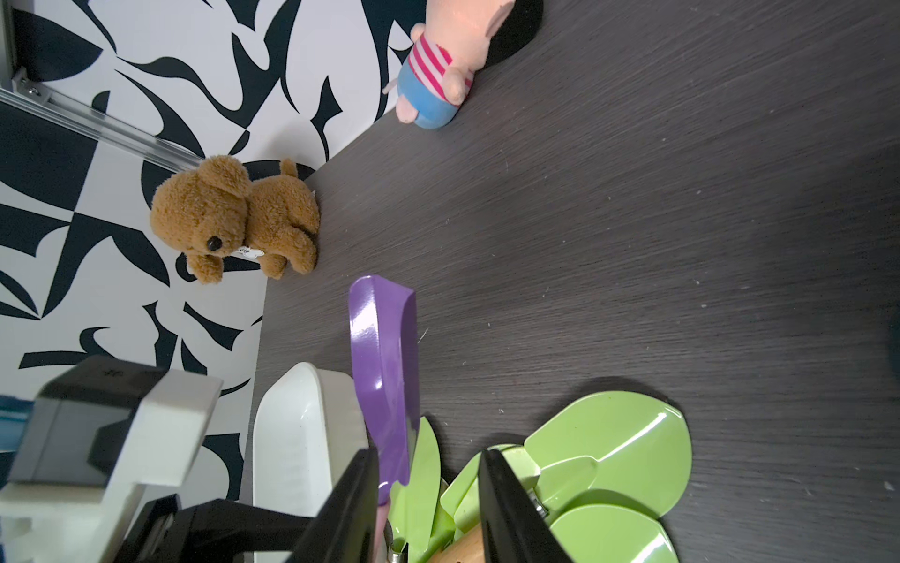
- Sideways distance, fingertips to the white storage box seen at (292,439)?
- Left 19.4 centimeters.
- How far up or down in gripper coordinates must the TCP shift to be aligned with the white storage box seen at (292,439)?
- Down 28.0 centimeters.
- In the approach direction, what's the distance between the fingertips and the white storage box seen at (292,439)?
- About 23.2 centimeters.
